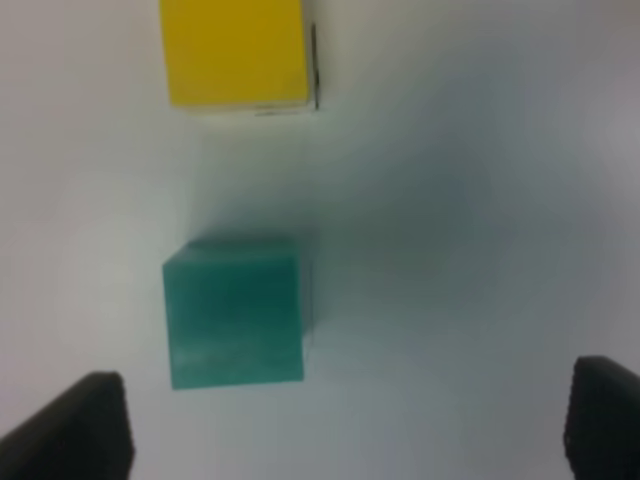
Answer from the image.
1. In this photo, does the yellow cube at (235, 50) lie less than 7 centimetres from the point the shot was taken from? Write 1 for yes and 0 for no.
0
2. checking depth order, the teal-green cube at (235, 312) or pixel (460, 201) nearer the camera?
The teal-green cube at (235, 312)
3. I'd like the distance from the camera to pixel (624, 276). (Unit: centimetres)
23.1 centimetres
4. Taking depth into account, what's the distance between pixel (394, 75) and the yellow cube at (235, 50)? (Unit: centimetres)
6.6 centimetres
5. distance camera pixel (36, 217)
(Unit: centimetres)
21.5 centimetres
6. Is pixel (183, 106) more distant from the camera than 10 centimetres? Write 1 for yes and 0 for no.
1
